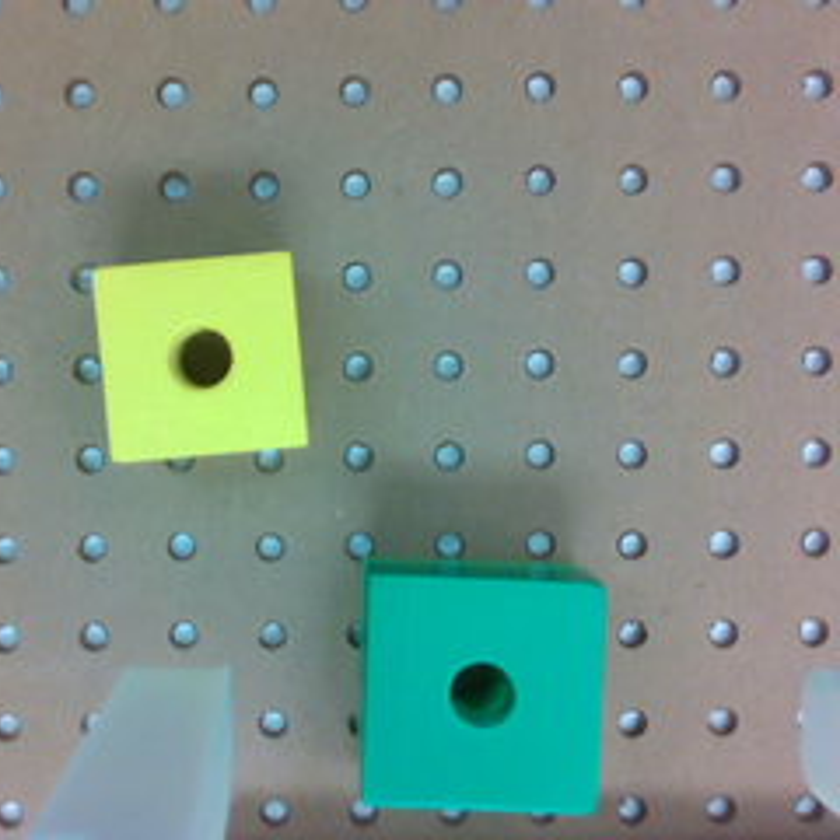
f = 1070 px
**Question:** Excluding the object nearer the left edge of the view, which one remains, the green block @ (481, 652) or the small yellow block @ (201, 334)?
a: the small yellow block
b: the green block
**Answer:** b

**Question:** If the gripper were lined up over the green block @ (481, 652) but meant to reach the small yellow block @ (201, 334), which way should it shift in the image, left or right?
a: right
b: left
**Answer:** b

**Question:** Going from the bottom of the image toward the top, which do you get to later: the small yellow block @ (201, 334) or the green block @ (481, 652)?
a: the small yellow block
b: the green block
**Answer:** a

